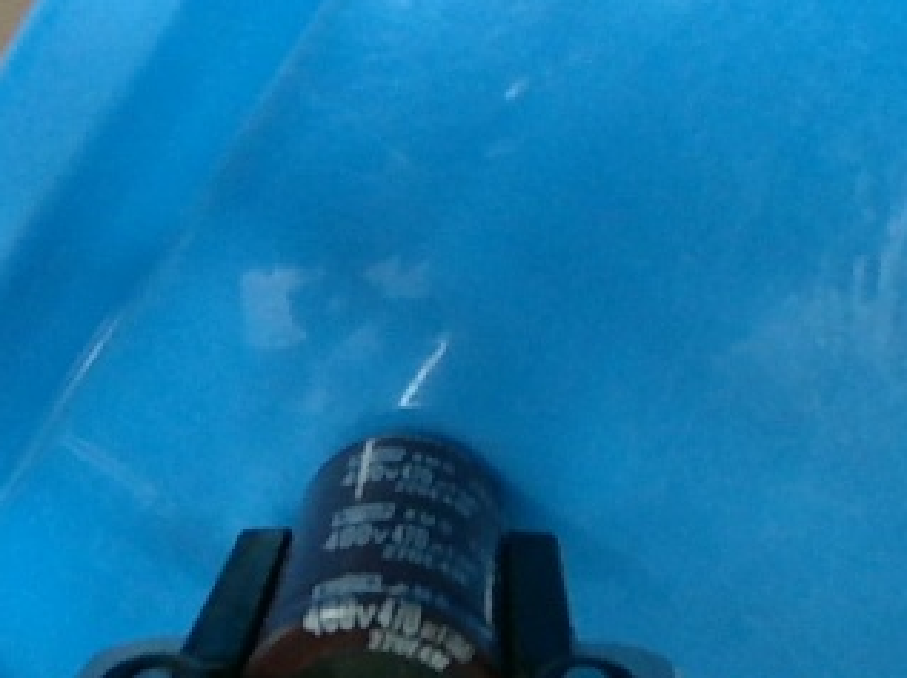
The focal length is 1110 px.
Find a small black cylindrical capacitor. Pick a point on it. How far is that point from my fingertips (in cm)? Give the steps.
Where the fingertips would meet: pixel (394, 637), depth ≈ 16.4 cm
Small black cylindrical capacitor: pixel (379, 653), depth ≈ 11.4 cm
Forward = object depth - fingertip depth = 11.4 - 16.4 = -5.0 cm
Right of the fingertips ≈ 0.2 cm
Down from the fingertips ≈ -1.7 cm
Total distance = √(forward² + right² + down²) = √((-5.0)² + 0.2² + (-1.7)²) = 5.3 cm
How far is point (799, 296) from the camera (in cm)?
15.4
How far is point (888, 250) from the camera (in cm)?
15.2
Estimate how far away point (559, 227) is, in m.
0.155
